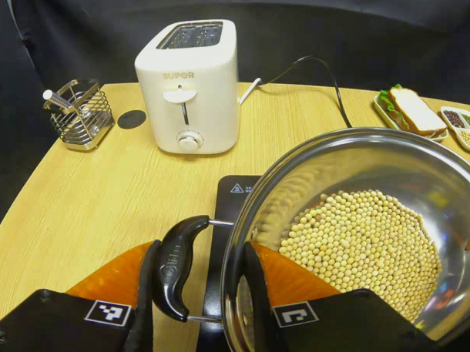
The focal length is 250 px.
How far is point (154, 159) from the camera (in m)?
0.348
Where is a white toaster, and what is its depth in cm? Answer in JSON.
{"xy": [186, 61], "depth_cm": 24.6}
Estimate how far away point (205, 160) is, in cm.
34.1
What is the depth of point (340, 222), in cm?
19.3
